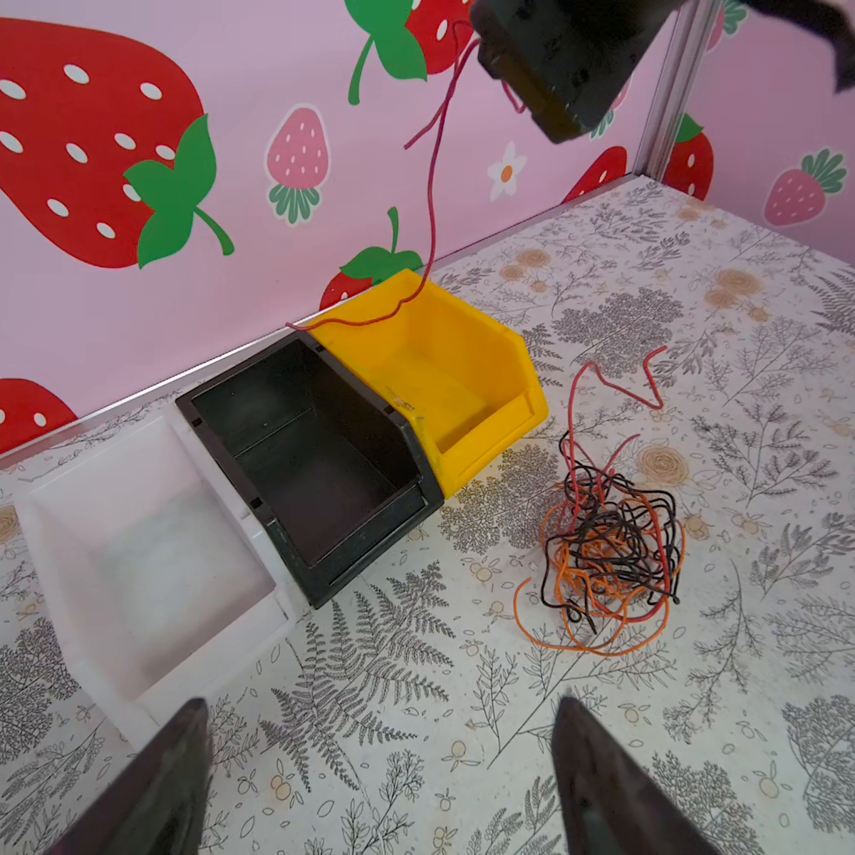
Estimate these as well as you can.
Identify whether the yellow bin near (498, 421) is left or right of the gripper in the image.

right

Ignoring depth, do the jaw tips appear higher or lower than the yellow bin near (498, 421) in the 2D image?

lower

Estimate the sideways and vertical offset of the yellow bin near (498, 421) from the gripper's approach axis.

9.6 cm right, 6.7 cm down

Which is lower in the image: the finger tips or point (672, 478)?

the finger tips

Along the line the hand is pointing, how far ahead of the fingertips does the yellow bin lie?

28.8 cm

